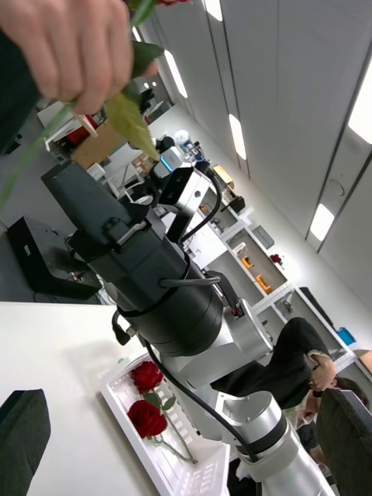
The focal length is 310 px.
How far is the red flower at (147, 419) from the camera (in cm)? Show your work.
Physical size ≈ 8.7 cm
Opposite edges: (137, 401), (157, 435)
Size in the image = √((157 - 137)² + (435 - 401)²) = 39 px
Distance from the camera = focal length · physical size / size in the image = 310 · 8.7 / 39 = 69.2 cm
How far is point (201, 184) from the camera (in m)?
0.279
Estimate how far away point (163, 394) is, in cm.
90.9
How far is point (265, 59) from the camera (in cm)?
311.3
